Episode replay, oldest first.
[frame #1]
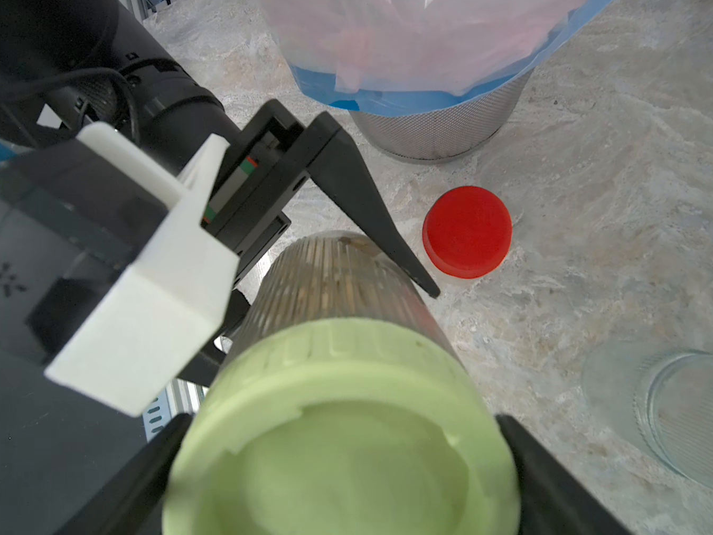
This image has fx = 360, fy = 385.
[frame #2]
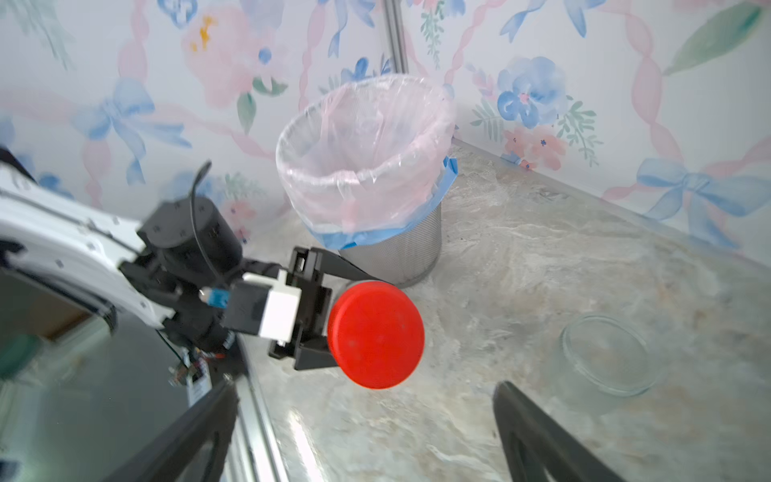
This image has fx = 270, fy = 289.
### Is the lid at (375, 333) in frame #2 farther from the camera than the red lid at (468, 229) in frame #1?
No.

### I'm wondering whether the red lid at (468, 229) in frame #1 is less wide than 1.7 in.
No.

